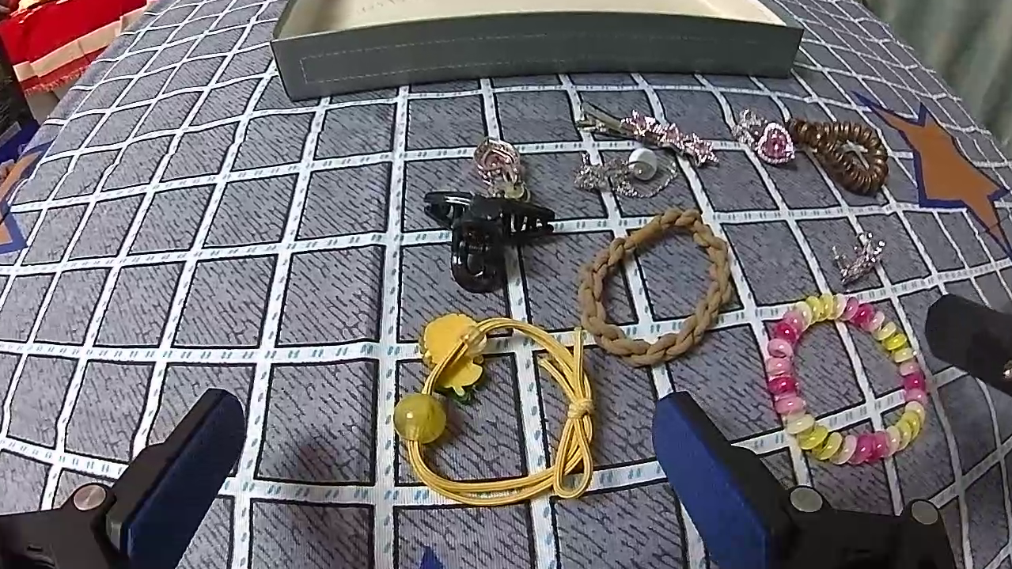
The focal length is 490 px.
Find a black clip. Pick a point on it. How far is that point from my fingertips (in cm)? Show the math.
Where the fingertips would meet: pixel (444, 381), depth ≈ 13.1 cm
Black clip: pixel (481, 224), depth ≈ 14.6 cm
Ahead = object depth - fingertip depth = 14.6 - 13.1 = 1.5 cm
Right of the fingertips ≈ 1.1 cm
Down from the fingertips ≈ -4.4 cm
Distance = sqrt(ahead^2 + right^2 + down^2) = sqrt(1.5^2 + 1.1^2 + (-4.4)^2) = 4.8 cm
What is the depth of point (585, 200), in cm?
17.2
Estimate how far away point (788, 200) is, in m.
0.167
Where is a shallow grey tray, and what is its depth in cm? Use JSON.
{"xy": [398, 6], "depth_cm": 28.3}
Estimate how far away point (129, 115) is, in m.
0.244
